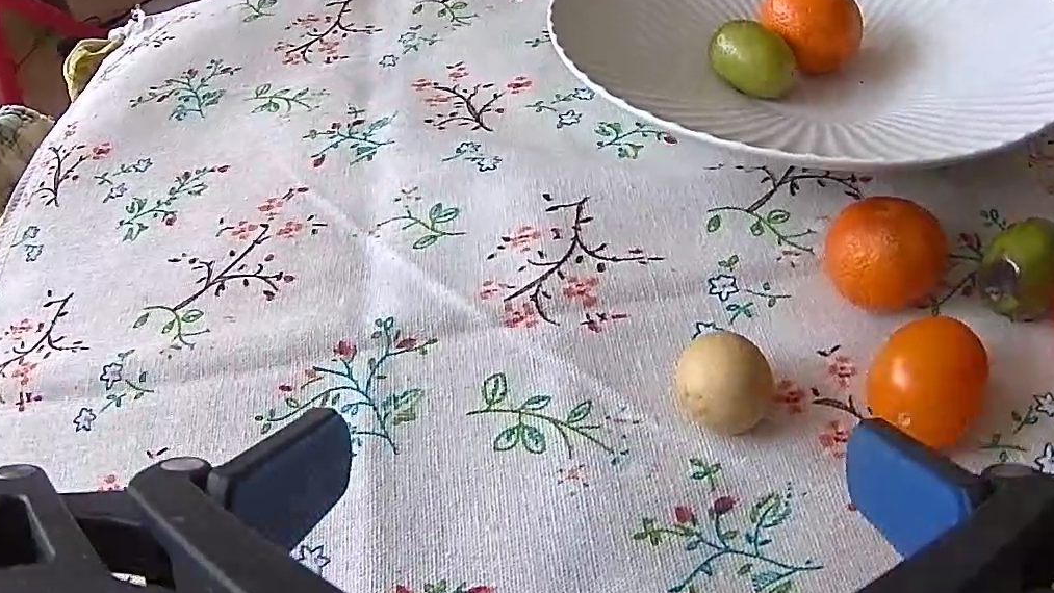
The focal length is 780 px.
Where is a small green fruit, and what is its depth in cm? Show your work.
Pixel: (751, 58)
Opposite edges: (713, 34), (793, 87)
Apparent span = √((793 - 713)² + (87 - 34)²) = 96 px
True span ≈ 3.7 cm
Distance = focal length × true span / apparent span = 780 × 3.7 / 96 = 30.1 cm
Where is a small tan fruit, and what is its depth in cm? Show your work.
Pixel: (725, 381)
Opposite edges: (688, 344), (759, 423)
Apparent span = √((759 - 688)² + (423 - 344)²) = 106 px
True span ≈ 2.7 cm
Distance = focal length × true span / apparent span = 780 × 2.7 / 106 = 19.9 cm
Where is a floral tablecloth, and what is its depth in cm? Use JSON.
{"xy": [416, 207], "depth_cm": 27.2}
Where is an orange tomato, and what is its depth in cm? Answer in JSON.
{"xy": [928, 379], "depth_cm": 17.7}
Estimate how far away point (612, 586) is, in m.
0.17
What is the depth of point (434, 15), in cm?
38.2
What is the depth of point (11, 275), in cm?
25.7
